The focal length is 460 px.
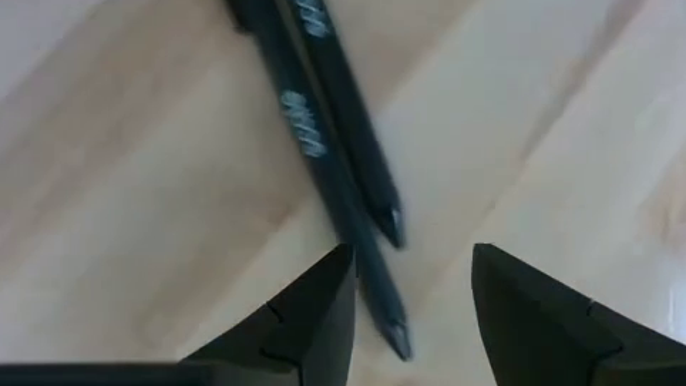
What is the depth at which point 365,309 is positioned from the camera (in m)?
0.135

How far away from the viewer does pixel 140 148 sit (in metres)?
0.127

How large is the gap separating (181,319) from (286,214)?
0.039 m

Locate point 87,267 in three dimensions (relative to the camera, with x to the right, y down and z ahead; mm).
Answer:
(-65, 19, 123)

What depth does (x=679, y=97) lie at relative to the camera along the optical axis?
16.0 cm

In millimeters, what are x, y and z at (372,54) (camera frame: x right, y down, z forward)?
(9, -42, 140)

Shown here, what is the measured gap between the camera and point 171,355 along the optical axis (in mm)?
125

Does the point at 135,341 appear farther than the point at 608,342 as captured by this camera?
Yes

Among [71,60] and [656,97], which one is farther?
[656,97]

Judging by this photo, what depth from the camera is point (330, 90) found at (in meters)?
0.130

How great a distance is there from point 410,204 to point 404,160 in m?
0.013

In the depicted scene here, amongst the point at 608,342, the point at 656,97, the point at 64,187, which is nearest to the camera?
the point at 608,342

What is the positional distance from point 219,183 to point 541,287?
3.45 inches

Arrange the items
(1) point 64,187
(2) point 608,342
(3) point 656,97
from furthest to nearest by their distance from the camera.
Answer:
(3) point 656,97, (1) point 64,187, (2) point 608,342

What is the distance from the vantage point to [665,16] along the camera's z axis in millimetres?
161

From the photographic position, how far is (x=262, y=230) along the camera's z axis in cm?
13.1

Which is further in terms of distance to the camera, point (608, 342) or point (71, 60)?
point (71, 60)

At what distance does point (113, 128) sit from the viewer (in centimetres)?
12.6

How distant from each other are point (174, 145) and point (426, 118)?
0.240 ft

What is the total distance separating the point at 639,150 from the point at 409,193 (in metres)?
0.087

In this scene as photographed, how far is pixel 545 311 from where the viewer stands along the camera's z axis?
0.228 feet

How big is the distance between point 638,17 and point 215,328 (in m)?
0.176

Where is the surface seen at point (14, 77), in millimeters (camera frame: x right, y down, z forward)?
(-83, -29, 123)
